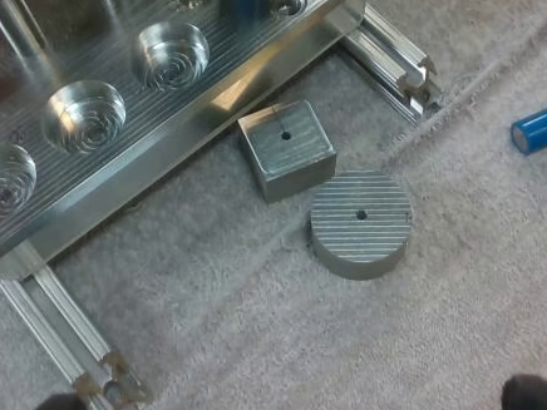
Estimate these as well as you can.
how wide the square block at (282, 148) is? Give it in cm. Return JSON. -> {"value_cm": 4.2}
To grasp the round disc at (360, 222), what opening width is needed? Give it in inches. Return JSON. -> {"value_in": 1.9}
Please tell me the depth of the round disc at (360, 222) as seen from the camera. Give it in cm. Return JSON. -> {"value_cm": 37.2}
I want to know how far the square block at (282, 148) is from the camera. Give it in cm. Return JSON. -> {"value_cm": 39.0}
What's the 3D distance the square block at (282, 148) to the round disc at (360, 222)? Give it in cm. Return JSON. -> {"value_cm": 5.6}
